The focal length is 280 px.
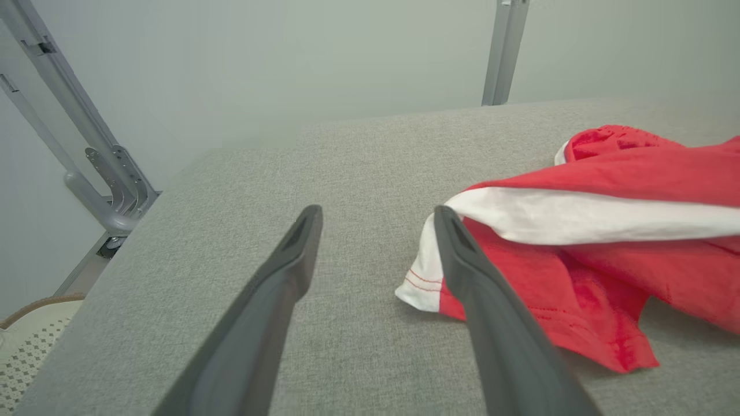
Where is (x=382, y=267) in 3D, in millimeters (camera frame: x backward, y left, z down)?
(-207, -9, 50)

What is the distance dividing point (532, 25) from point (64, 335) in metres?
0.891

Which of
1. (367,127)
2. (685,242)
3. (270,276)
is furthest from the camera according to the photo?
(367,127)

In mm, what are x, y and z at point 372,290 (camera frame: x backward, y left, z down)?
(-194, -1, 63)

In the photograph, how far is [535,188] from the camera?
169 millimetres

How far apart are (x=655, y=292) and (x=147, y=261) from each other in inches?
14.34

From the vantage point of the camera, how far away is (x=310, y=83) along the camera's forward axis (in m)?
0.668

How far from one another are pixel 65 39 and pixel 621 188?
0.952m

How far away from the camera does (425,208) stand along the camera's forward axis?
0.249 metres

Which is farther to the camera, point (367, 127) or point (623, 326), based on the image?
point (367, 127)

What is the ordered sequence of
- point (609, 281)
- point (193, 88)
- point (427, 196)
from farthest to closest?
point (193, 88)
point (427, 196)
point (609, 281)

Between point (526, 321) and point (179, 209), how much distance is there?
336 millimetres

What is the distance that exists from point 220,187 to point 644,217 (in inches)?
14.11

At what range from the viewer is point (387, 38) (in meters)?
0.619

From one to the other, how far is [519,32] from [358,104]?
40.3 cm

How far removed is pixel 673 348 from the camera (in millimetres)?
153

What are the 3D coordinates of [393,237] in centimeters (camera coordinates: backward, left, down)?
(-22.7, -1.9, 3.2)

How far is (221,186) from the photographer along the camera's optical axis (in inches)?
12.53

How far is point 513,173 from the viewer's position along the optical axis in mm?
275

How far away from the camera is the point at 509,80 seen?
0.704 m

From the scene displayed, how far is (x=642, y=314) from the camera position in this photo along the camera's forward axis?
168 millimetres

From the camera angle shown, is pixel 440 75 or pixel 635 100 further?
pixel 440 75

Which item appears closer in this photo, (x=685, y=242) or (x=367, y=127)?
(x=685, y=242)
